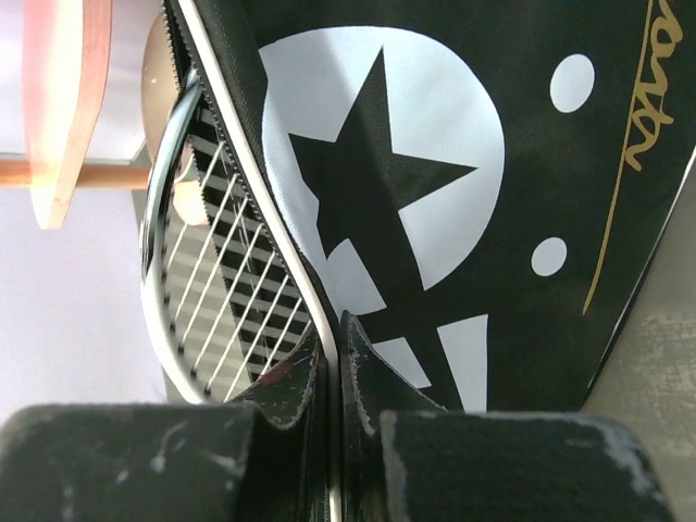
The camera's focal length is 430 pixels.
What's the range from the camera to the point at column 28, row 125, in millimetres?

about 470 millimetres

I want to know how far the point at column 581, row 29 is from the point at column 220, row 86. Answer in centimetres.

about 14.8 centimetres

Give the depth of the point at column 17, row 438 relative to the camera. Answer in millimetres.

about 33 millimetres

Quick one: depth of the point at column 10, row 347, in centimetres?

about 73.0 centimetres

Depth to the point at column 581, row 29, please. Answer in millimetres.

about 169 millimetres

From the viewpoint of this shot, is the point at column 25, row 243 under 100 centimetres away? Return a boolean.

true

